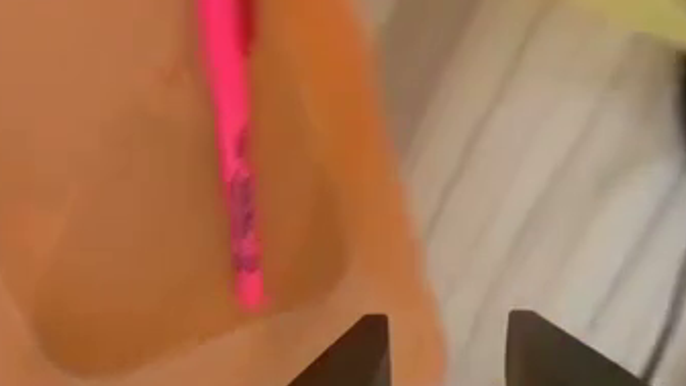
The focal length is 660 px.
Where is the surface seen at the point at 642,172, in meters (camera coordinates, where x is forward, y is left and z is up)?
(0.263, -0.123, 0.008)

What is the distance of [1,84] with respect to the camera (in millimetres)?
197

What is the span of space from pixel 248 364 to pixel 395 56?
123 mm

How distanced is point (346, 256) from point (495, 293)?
67 mm

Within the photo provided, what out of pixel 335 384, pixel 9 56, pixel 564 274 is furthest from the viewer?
pixel 564 274

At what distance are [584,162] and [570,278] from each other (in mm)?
51

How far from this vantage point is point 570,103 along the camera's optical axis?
0.803ft

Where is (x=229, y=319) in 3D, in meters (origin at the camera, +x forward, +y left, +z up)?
(0.237, 0.040, -0.045)

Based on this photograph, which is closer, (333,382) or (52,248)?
(333,382)

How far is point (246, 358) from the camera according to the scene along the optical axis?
0.24 meters

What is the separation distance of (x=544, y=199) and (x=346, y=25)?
0.340ft

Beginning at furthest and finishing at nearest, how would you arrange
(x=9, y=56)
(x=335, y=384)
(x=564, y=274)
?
(x=564, y=274), (x=9, y=56), (x=335, y=384)

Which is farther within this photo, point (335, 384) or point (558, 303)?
point (558, 303)

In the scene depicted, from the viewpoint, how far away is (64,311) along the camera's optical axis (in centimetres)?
22.2

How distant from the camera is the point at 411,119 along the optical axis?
0.759 feet

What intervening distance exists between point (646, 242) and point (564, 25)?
10.3 centimetres

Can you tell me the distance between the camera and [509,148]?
0.802 ft

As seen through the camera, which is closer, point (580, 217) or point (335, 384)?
point (335, 384)

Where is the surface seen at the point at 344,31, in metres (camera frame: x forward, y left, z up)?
(0.216, -0.001, 0.052)

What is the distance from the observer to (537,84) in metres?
0.24

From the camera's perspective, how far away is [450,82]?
0.757ft

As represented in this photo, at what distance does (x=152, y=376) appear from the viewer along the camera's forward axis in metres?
0.24

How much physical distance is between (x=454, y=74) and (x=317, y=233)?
7.3cm
